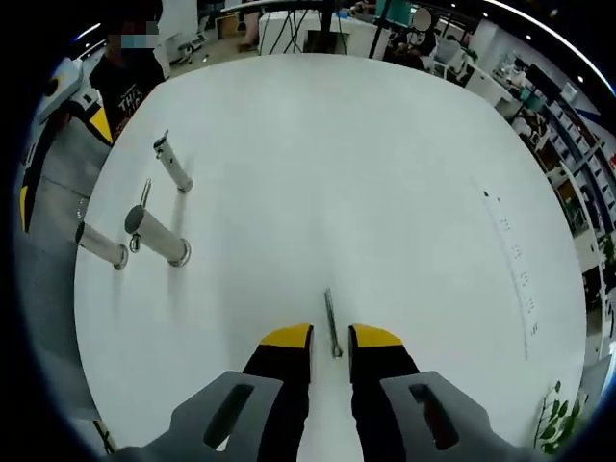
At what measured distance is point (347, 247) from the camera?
163 mm

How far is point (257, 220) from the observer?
0.16m

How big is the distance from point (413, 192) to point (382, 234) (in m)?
0.07

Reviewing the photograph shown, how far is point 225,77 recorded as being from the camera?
11.05 inches

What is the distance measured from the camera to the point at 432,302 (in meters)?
0.15

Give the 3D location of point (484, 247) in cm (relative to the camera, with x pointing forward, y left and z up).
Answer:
(18.2, -19.1, -1.4)

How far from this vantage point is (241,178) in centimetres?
18.0

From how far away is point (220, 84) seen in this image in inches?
10.50

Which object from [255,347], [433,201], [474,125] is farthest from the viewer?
[474,125]

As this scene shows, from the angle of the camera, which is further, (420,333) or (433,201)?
(433,201)

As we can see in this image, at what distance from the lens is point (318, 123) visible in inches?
8.91

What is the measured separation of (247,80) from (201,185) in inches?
9.96

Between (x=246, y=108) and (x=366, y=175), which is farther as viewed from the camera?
(x=246, y=108)

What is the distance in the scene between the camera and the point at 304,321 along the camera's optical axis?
137mm

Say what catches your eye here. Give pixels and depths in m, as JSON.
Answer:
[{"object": "thin loose steel cotter pin", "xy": [329, 322], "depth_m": 0.138}]

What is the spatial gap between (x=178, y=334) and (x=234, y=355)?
5.0 cm

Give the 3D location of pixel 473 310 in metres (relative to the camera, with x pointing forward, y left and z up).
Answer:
(0.151, -0.151, -0.074)

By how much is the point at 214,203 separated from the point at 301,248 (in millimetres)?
91
